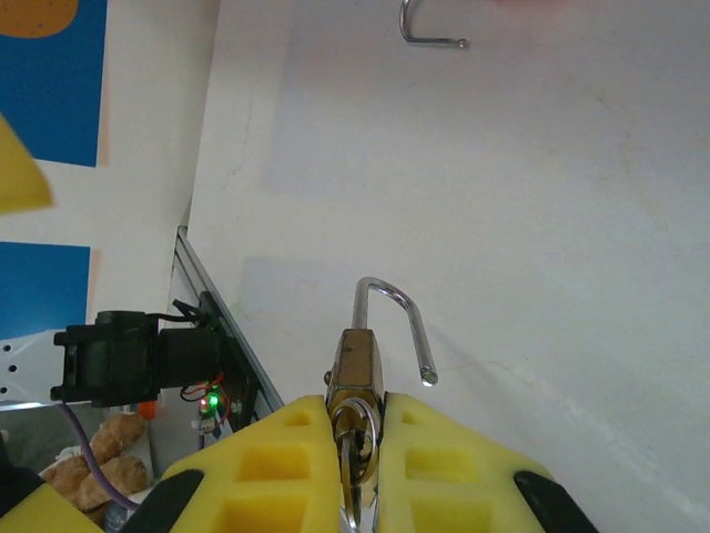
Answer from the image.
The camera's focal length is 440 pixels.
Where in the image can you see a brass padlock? (x=357, y=358)
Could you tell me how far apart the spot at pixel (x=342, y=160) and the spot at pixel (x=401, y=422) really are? 237 millimetres.
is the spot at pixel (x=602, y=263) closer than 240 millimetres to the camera Yes.
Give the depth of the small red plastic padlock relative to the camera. Not in frame.
